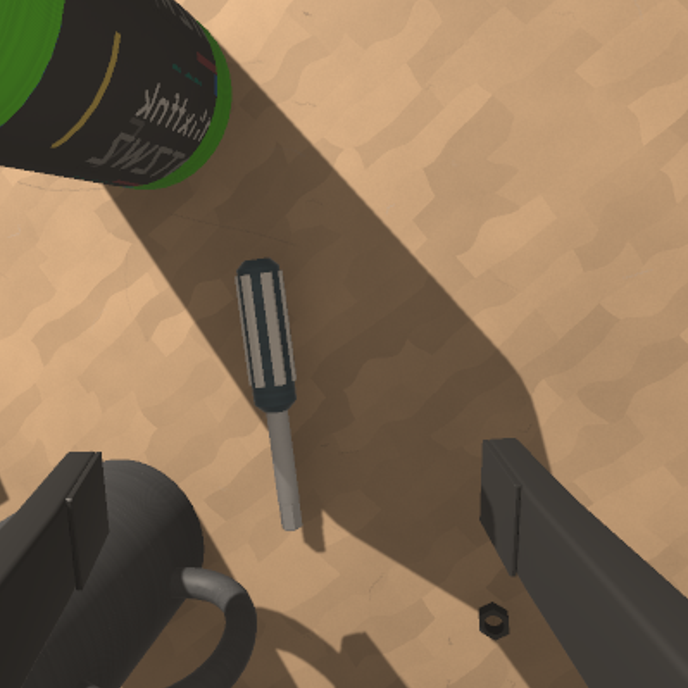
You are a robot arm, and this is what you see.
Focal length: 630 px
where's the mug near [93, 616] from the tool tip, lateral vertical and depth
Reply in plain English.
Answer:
Getting the fingertips onto the mug near [93, 616] requires moving 5.5 cm to the left, 3.9 cm down and 0.1 cm back.
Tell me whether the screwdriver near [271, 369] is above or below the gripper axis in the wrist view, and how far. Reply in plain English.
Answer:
The gripper's vertical error to the screwdriver near [271, 369], expressed in its own frame, is 1.5 cm up.
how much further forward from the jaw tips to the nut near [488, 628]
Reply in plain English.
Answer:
The gripper's remaining advance to be level with the nut near [488, 628] is 3.4 cm.
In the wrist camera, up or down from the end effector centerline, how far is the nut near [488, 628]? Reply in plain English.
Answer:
On the wrist cam picture, the nut near [488, 628] is away from where the fingers aim, vertically, by 7.3 cm down.
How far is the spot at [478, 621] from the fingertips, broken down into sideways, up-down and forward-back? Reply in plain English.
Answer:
Using the gripper's own axes, the move from the fingertips to the spot at [478, 621] is 6.6 cm to the right, 7.3 cm down and 3.8 cm forward.
